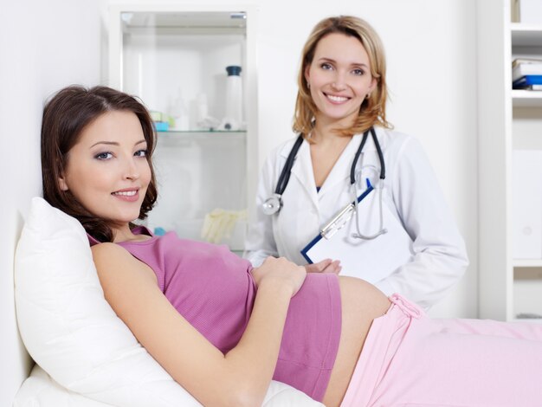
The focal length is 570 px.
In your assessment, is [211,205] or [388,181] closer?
[388,181]

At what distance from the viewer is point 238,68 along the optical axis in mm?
2291

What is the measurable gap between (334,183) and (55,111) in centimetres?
89

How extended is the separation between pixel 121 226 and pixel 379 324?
613 millimetres

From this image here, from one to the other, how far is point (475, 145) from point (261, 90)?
96 centimetres

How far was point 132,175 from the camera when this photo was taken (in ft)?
3.95

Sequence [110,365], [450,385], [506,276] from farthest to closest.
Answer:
[506,276]
[450,385]
[110,365]

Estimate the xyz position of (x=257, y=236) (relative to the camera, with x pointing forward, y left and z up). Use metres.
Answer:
(1.96, 0.05, -0.11)

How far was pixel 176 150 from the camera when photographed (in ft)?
7.66

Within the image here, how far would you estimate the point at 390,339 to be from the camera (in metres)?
1.21

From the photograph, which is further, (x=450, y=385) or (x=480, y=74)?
(x=480, y=74)

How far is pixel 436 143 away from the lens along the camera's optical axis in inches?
97.8

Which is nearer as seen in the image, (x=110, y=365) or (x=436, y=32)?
(x=110, y=365)

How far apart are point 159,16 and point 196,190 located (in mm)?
704

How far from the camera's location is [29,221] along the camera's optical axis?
918mm

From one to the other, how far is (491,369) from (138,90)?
5.75ft

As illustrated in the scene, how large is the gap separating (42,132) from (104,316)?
16.8 inches

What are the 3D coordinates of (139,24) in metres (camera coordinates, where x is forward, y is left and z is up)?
(2.30, 0.53, 0.72)

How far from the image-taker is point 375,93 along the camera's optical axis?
1.86 m

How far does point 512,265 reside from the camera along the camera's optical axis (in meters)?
2.17

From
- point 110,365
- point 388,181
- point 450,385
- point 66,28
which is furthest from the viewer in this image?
point 388,181

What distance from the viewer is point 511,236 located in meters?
2.16

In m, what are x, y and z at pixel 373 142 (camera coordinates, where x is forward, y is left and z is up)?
(1.78, -0.32, 0.19)
